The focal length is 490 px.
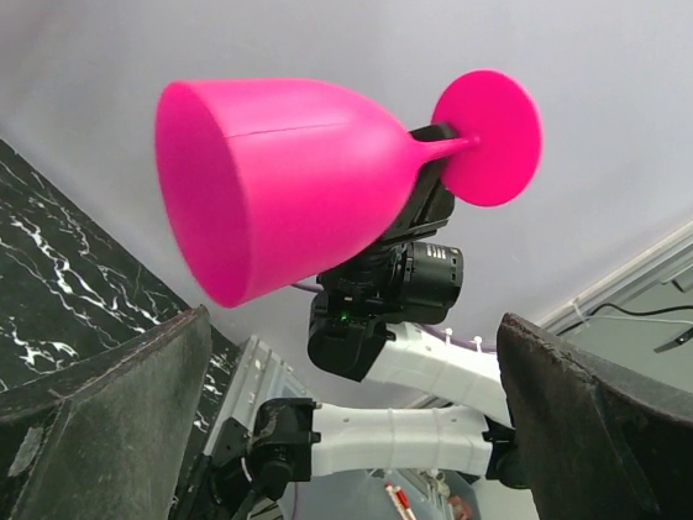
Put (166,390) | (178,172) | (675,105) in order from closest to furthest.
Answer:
1. (166,390)
2. (178,172)
3. (675,105)

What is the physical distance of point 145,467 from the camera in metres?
0.105

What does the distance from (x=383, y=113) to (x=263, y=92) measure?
5.4cm

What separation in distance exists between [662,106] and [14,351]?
2.736 feet

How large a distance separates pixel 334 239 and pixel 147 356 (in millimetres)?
73

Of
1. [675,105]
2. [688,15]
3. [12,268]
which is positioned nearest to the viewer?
[12,268]

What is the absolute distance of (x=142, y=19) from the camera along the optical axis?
2.075 feet

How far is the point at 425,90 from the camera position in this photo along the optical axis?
2.117 ft

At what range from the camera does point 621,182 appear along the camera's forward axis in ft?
2.283

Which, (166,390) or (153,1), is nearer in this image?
(166,390)

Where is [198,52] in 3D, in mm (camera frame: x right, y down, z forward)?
(-197, -276, 644)

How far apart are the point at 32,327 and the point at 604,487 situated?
22.48 inches

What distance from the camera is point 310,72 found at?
0.644 metres

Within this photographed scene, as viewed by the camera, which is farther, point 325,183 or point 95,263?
point 95,263

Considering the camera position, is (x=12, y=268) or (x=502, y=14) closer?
(x=12, y=268)

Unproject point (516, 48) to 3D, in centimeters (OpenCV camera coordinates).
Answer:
(22.1, -27.3, 61.8)

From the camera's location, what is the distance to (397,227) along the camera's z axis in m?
0.320

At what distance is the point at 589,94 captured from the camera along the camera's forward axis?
640 mm

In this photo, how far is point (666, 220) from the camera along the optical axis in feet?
2.370

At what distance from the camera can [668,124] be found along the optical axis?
2.152 ft

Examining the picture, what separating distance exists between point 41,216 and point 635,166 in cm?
81.3

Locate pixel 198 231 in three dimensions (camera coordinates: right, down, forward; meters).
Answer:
(-0.053, -0.010, 0.174)

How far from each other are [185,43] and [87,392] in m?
0.659
